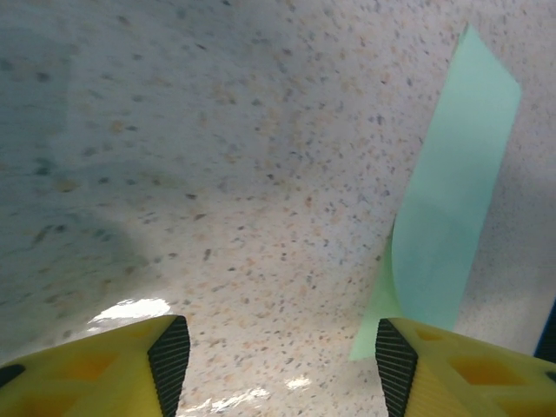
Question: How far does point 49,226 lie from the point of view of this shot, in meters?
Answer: About 0.085 meters.

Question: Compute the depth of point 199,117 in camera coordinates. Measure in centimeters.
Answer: Roughly 10.2 centimeters from the viewpoint.

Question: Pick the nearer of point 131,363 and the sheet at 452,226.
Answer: Point 131,363.

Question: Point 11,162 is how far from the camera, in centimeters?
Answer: It's 7.7 centimeters away.

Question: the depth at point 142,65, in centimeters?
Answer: Looks like 8.9 centimeters.

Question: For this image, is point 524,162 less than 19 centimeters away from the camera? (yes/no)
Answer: no

